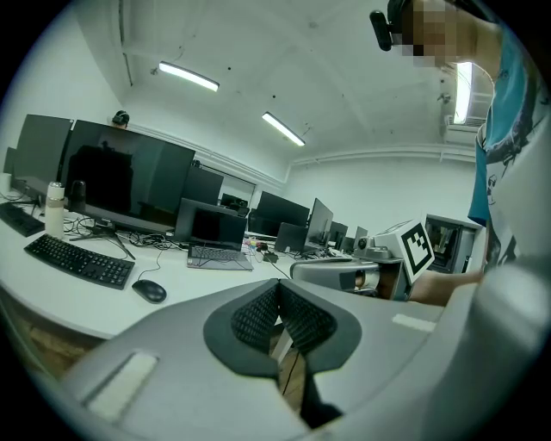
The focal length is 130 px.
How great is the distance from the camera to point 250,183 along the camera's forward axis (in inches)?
152.55

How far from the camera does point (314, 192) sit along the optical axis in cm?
341.9

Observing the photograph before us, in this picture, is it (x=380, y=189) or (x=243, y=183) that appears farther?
(x=243, y=183)

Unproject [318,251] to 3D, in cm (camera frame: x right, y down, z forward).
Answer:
(41.8, 34.0, 123.7)

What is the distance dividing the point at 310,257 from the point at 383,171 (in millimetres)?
2582

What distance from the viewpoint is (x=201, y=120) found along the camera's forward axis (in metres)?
2.328

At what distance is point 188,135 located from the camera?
2.289 m

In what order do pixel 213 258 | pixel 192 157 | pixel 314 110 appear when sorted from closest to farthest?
pixel 192 157
pixel 213 258
pixel 314 110

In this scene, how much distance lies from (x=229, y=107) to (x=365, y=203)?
378.9cm

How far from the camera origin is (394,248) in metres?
0.125

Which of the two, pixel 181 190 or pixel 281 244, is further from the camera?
pixel 281 244

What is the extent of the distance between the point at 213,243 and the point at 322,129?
3.294 m

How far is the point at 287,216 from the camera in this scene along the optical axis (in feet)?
4.044

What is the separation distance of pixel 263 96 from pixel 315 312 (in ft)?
10.933

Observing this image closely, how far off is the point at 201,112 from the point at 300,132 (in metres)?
2.478

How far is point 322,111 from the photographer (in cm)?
215.1

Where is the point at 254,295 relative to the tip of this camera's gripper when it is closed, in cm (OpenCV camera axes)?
(-2.2, -0.4, -3.6)

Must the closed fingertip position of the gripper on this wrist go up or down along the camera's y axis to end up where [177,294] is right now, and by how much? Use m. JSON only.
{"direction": "down", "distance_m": 0.171}

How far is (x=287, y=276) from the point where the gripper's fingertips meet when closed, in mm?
602

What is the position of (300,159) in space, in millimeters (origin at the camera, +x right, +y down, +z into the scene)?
(739, -1792, 3780)

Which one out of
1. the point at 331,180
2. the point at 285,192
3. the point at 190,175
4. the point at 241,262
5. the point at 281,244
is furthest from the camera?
the point at 285,192

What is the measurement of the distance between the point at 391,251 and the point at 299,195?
12.348ft

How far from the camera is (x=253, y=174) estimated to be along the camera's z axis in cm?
357.1

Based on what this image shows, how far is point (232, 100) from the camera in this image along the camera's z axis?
2251mm

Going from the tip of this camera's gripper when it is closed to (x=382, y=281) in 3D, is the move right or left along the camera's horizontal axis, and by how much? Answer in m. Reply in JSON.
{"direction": "right", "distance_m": 0.126}

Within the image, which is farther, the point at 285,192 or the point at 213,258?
the point at 285,192

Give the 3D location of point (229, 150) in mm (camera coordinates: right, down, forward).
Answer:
(-1184, -1689, 2934)
